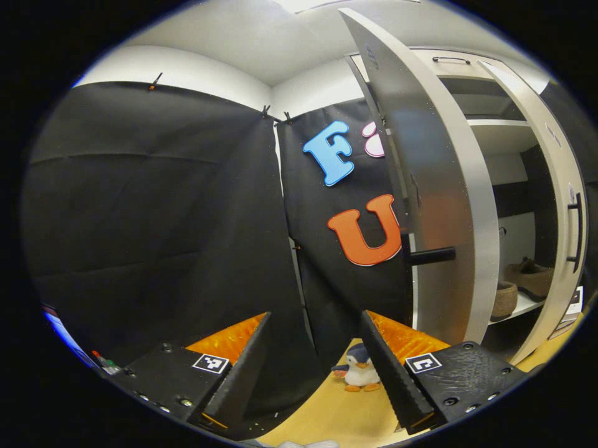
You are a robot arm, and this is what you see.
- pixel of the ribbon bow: No ribbon bow in this image.
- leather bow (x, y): Not in view.
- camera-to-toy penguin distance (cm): 42.9
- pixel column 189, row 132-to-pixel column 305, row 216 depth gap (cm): 43.0
